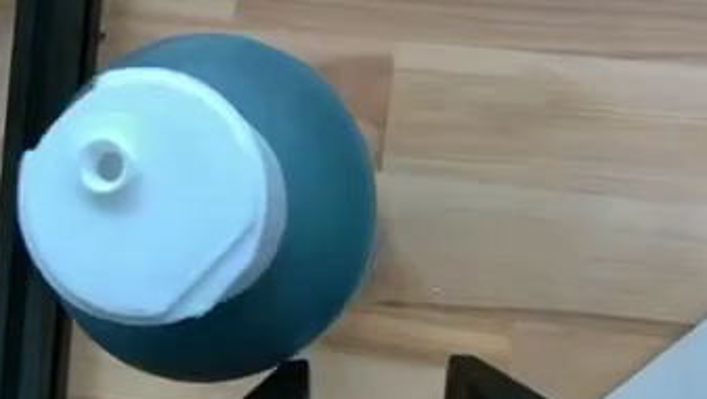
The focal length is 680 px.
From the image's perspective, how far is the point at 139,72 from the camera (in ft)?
0.232

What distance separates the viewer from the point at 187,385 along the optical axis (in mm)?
228

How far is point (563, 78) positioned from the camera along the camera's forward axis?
231 millimetres

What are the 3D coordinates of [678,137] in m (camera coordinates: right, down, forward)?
(0.105, -0.020, 0.228)

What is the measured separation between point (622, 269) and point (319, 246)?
0.550 ft

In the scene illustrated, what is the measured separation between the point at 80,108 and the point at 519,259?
0.180 meters

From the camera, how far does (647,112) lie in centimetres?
22.9

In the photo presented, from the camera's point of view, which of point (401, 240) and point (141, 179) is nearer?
point (141, 179)

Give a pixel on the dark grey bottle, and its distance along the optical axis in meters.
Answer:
(202,198), 0.068 meters

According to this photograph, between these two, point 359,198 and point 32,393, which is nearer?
point 359,198

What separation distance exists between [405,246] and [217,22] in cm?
10.0

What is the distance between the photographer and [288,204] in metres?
0.080

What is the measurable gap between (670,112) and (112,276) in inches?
8.19

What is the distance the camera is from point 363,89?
0.234 meters

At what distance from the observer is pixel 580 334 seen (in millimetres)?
224

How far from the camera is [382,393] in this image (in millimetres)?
226

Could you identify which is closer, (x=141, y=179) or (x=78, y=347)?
(x=141, y=179)

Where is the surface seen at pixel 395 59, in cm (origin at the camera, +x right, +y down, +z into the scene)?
(1.4, -4.6, 23.4)
